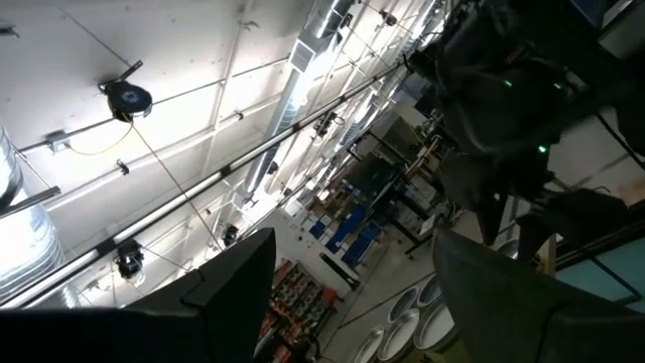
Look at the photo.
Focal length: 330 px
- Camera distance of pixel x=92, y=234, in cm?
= 350.2
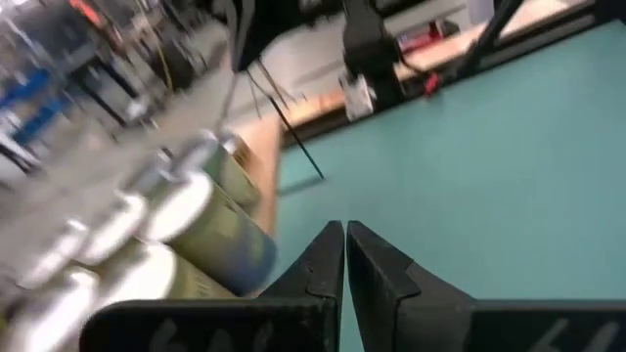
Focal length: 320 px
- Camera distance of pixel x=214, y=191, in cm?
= 23.3
